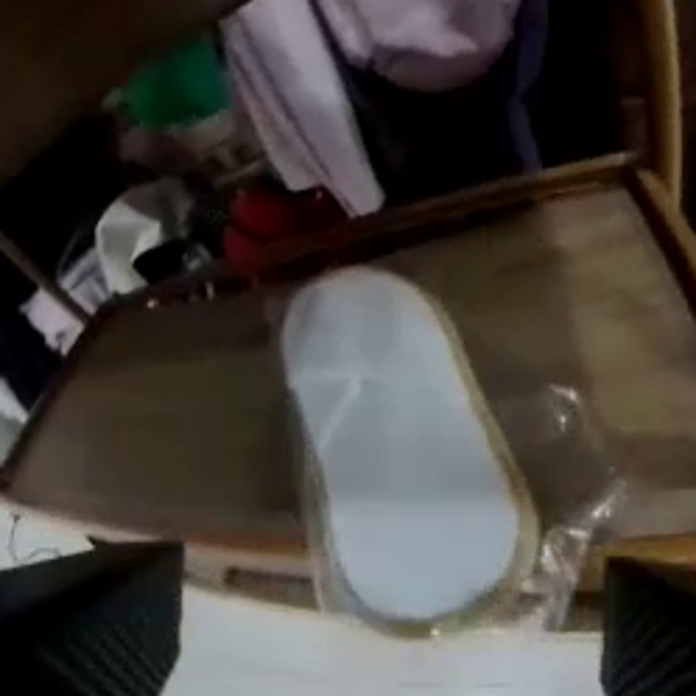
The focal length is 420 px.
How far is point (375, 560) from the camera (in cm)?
15.5
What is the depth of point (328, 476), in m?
0.188
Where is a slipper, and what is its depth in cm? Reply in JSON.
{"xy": [401, 454], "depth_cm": 18.3}
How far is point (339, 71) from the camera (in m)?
0.396
